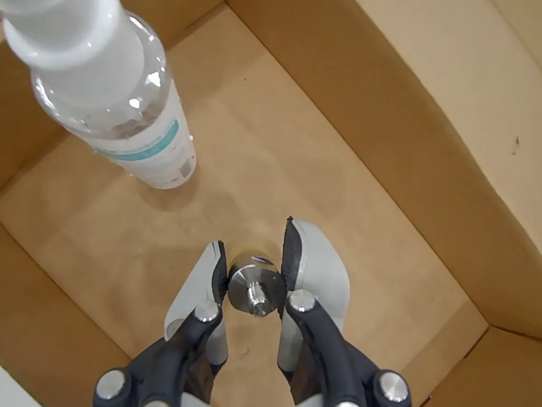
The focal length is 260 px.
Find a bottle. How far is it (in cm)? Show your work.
Position in the image: (109, 101)
Edges: (35, 96), (155, 34)
Size in the image = sqrt((155 - 35)^2 + (96 - 34)^2) = 135 px
True size: about 3.9 cm
Distance = focal length * true size / size in the image = 260 * 3.9 / 135 = 7.5 cm
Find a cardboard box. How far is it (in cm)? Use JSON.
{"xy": [414, 156], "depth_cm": 14.5}
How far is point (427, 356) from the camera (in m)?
0.19
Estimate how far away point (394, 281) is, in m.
0.18
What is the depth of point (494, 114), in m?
0.14
